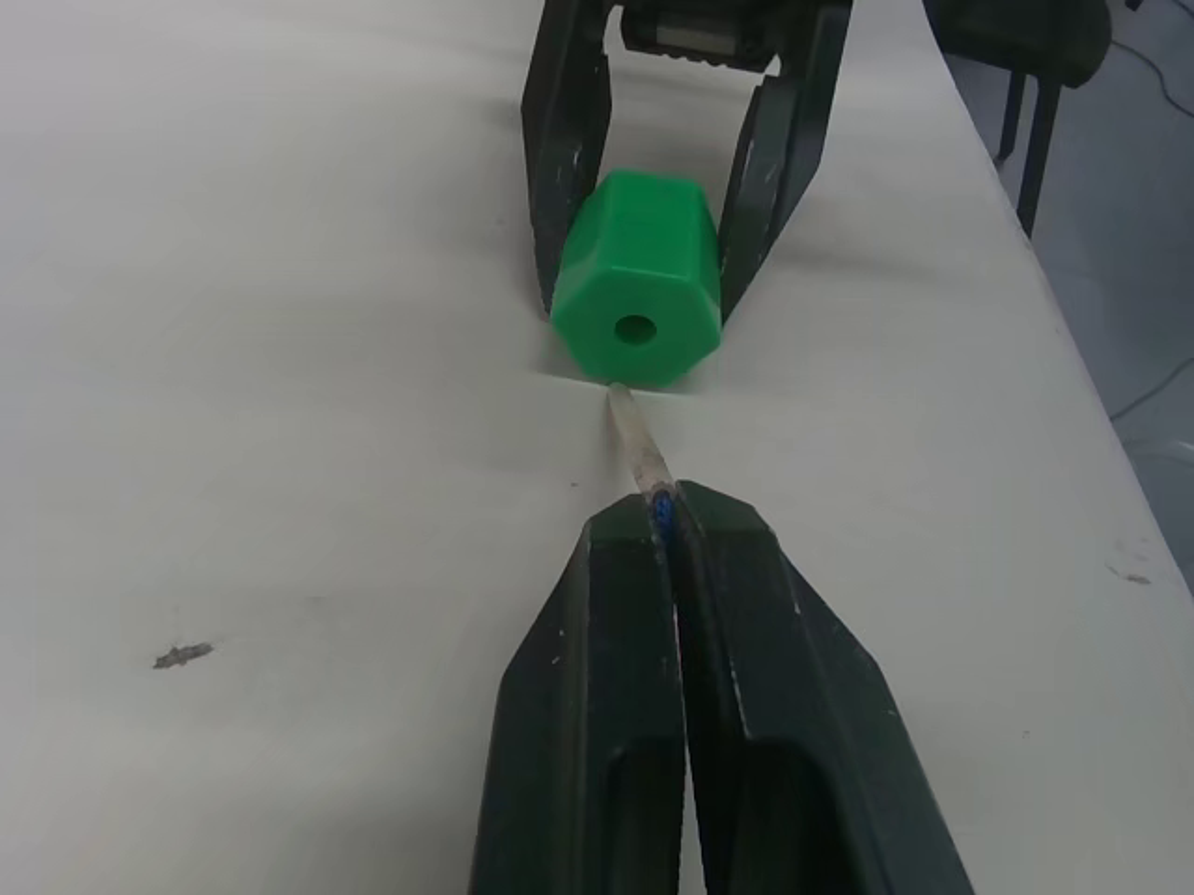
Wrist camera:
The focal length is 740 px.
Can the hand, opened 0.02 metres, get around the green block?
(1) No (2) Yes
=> (1)
